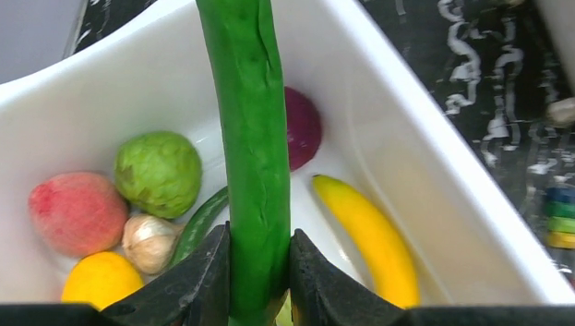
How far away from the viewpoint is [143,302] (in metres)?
0.077

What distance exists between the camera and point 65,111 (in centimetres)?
26.0

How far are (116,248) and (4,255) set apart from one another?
79 mm

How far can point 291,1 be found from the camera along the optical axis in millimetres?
261

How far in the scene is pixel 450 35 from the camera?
0.398m

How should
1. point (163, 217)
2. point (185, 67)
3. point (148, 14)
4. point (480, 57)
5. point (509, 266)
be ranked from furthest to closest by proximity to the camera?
point (480, 57), point (163, 217), point (185, 67), point (148, 14), point (509, 266)

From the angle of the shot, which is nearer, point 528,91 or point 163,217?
point 163,217

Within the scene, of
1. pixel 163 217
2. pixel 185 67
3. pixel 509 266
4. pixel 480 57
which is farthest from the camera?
pixel 480 57

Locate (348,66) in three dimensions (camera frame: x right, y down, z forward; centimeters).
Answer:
(3.7, -5.9, 25.5)

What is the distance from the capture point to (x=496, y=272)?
21.3 centimetres

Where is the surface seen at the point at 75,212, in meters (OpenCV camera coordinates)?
(-0.159, 0.037, 0.288)

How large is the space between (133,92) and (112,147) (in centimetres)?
6.0

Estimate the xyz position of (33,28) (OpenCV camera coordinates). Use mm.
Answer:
(-259, -137, 398)

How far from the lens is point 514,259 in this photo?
0.194 metres

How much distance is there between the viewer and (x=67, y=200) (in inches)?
11.35

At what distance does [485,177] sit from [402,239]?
11.4 centimetres

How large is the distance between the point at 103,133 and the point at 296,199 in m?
0.165

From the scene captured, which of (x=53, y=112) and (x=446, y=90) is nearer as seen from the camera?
(x=53, y=112)

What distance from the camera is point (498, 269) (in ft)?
0.684

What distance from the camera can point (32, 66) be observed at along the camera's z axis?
0.400 m

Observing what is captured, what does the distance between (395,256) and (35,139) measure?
0.269m

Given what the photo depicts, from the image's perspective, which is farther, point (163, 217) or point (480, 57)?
point (480, 57)

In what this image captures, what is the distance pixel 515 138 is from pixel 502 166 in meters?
0.030
